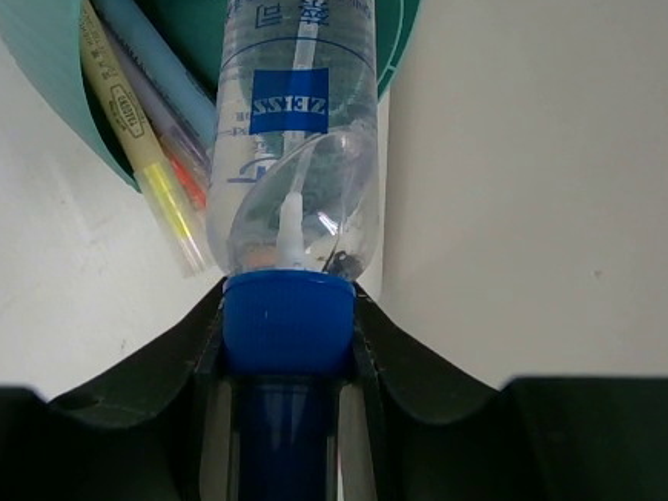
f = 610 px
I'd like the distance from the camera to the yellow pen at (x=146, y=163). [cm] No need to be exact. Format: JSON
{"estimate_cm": 19}
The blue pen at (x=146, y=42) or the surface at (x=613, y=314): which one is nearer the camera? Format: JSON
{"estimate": "blue pen at (x=146, y=42)"}
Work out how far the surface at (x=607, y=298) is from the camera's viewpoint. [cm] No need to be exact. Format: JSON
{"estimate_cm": 40}
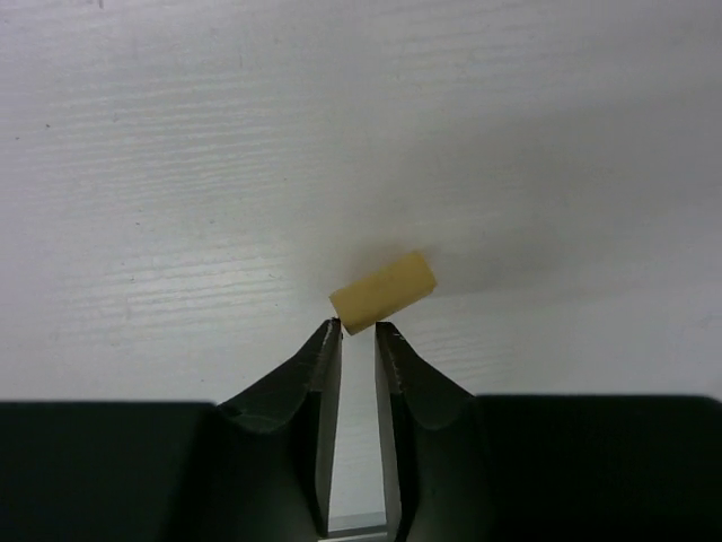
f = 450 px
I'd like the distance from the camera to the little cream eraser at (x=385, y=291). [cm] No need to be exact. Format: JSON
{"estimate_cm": 14}
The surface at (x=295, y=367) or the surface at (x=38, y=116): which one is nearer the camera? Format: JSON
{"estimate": "surface at (x=295, y=367)"}
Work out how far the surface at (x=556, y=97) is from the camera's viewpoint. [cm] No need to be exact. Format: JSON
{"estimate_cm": 14}
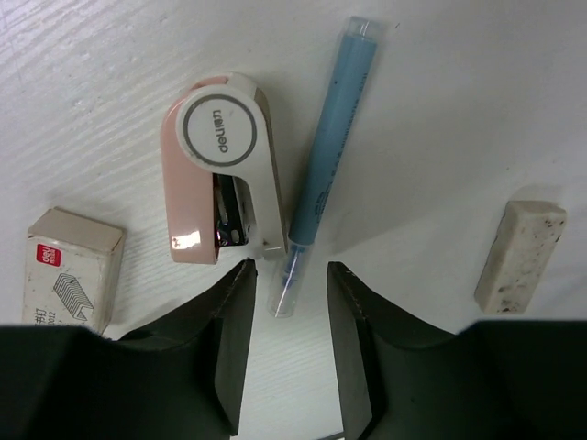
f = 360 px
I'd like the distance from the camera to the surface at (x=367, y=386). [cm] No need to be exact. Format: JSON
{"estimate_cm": 7}
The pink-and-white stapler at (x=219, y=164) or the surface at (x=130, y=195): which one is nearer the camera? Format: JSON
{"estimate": "pink-and-white stapler at (x=219, y=164)"}
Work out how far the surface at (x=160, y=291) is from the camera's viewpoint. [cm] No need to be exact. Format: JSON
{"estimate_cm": 16}
